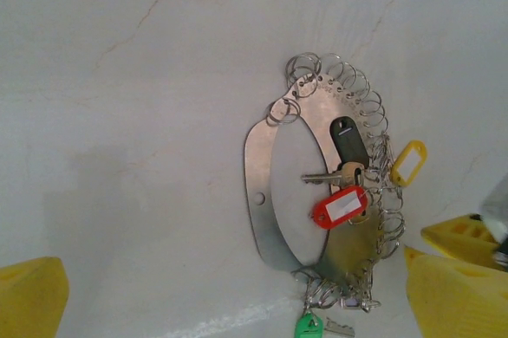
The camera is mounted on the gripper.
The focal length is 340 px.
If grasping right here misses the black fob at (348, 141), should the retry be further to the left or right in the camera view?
right

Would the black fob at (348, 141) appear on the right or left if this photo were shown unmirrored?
right

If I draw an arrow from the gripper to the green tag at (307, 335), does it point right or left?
right

